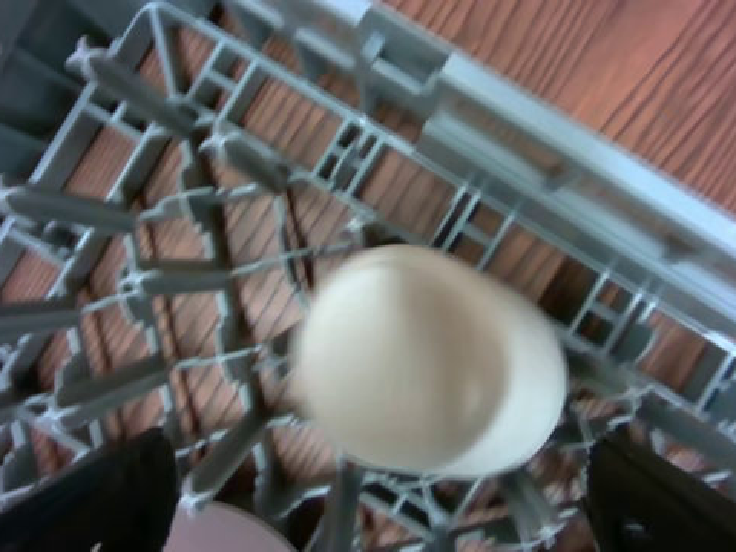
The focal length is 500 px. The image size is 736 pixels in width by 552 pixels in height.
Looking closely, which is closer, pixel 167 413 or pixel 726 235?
pixel 726 235

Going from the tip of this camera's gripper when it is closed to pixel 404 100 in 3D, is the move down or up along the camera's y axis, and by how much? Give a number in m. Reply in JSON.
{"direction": "up", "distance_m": 0.100}

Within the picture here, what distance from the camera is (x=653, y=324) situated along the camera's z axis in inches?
9.36

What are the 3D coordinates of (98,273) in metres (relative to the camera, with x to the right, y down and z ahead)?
(-0.129, -0.001, 0.240)

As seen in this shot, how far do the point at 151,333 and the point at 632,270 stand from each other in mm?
222

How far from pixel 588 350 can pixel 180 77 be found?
23.2 centimetres

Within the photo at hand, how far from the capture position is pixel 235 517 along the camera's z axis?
0.733 feet

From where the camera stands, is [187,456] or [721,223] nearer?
[721,223]

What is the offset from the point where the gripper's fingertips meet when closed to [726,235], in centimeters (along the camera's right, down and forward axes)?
(10.6, -4.7, 5.1)

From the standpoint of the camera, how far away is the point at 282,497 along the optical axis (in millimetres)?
237

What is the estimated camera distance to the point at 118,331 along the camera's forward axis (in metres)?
0.24

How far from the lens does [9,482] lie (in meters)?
0.24

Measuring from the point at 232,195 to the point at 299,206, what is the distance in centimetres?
3.2

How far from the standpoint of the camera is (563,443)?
231 millimetres

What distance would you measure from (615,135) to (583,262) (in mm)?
67

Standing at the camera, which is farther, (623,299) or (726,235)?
(623,299)

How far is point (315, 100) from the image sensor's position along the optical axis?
0.23 meters

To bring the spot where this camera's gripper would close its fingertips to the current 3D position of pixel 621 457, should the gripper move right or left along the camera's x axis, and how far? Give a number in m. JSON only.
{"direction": "right", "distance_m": 0.040}

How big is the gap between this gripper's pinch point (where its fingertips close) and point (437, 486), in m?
0.16

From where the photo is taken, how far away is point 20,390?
0.24m

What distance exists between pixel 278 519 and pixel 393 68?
0.20 m

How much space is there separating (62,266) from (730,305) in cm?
29.1

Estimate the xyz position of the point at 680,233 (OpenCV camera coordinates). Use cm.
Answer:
(10.3, -1.4, 16.0)

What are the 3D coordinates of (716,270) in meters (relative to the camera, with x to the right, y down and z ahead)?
(0.127, -0.002, 0.177)

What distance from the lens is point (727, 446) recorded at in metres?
0.21
